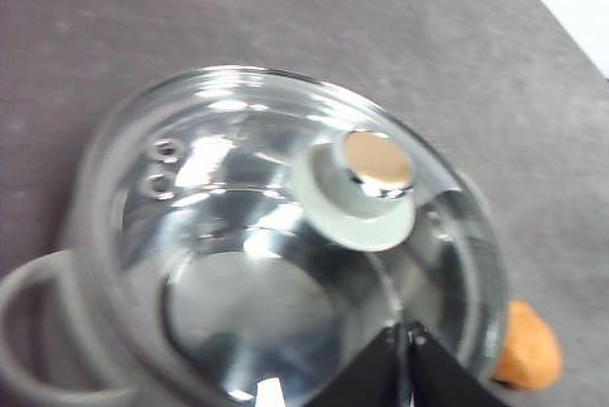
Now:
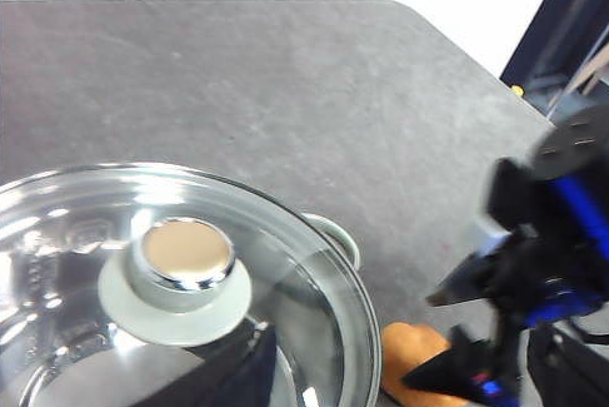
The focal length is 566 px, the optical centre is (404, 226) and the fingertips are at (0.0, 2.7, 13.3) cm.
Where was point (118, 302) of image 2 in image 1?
[303, 192]
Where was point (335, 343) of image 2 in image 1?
[453, 291]
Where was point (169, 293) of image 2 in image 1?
[352, 193]
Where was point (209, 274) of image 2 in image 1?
[391, 187]
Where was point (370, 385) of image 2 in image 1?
[491, 335]
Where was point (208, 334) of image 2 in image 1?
[368, 243]
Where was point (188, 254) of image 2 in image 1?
[378, 162]
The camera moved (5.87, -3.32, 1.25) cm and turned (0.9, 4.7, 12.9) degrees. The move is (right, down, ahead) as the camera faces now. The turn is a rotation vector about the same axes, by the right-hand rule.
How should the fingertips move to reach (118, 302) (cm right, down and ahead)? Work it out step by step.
Same point in image 1: (303, 192)
Lens distortion: small
Without the rotation = (303, 192) rotated by (-0.9, -4.7, -12.9) degrees = (251, 229)
Disparity in x = 251 - 118 = 133 px
Pixels from centre = 251 - 404 = -153 px
Depth = (focal length × move right - pixels from centre × move ahead) / disparity = (566 × 5.87 - (-153) × 1.25) / 133 = (3322.42 - (-191.25)) / 133 = 3513.67 / 133 = 26.4 cm
Right of the camera = (x - centre x) × depth / focal length = (118 - 404) × 26.4 / 566 = -13.3 cm
Down from the camera = (y - centre y) × depth / focal length = (302 - 226) × 26.4 / 566 = 3.5 cm
Offset = (right, down, depth) - fingertips = (-13.3, 3.5, 26.4) - (0.0, 2.7, 13.3) = (-13.3, 0.8, 13.1) cm
Between the fingers? no
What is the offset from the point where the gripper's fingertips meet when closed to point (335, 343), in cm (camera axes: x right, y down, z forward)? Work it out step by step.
Same point in image 1: (453, 291)
Lens distortion: small
Without the rotation = (453, 291) rotated by (-0.9, -4.7, -12.9) degrees = (421, 292)
Disparity in x = 421 - 335 = 86 px
Pixels from centre = 421 - 404 = 17 px
Depth = (focal length × move right - pixels from centre × move ahead) / disparity = (566 × 5.87 - 17 × 1.25) / 86 = (3322.42 - 21.25) / 86 = 3301.17 / 86 = 38.4 cm
Right of the camera = (x - centre x) × depth / focal length = (335 - 404) × 38.4 / 566 = -4.7 cm
Down from the camera = (y - centre y) × depth / focal length = (343 - 226) × 38.4 / 566 = 7.9 cm
Offset = (right, down, depth) - fingertips = (-4.7, 7.9, 38.4) - (0.0, 2.7, 13.3) = (-4.7, 5.2, 25.1) cm
Between the fingers? no
